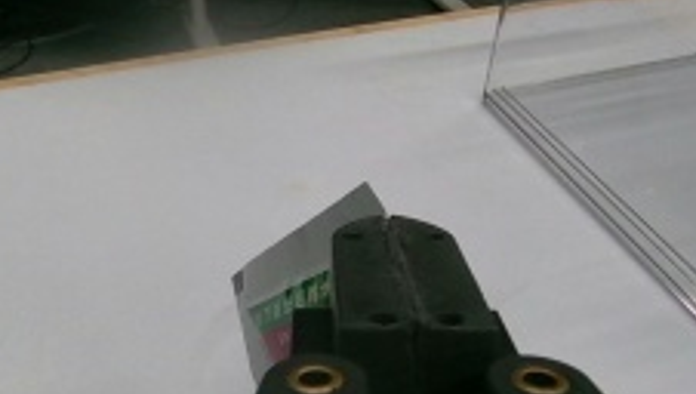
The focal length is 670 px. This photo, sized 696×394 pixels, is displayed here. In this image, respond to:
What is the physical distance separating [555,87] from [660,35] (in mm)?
59

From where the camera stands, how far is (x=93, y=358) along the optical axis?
211 mm

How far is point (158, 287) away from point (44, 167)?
0.093m

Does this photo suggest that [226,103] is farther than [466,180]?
Yes

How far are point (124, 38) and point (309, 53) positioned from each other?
1.464 meters

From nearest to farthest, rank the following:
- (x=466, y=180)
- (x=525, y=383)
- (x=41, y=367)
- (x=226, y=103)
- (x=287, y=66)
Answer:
(x=525, y=383) → (x=41, y=367) → (x=466, y=180) → (x=226, y=103) → (x=287, y=66)

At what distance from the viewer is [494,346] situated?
0.081 metres

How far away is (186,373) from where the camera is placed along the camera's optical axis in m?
0.208

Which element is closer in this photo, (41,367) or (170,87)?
(41,367)

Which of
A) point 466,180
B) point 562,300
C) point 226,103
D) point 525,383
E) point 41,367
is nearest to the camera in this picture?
point 525,383

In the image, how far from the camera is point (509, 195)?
288 mm

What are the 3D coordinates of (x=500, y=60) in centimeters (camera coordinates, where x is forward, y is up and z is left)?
(32.1, 6.4, -7.1)

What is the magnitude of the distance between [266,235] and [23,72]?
4.985 feet

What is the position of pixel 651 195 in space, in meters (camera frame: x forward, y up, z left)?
(0.246, 0.000, -0.109)

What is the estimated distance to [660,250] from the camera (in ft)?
0.811

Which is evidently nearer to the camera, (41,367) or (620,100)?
(41,367)

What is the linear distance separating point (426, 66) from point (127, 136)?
0.163 meters

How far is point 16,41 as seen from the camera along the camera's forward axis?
1676mm

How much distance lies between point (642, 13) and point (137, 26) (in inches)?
64.79

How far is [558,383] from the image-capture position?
7.3 centimetres

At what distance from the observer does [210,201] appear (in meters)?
0.274

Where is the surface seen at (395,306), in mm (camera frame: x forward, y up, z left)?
(86, -14, -6)

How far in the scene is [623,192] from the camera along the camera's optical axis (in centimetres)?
25.9
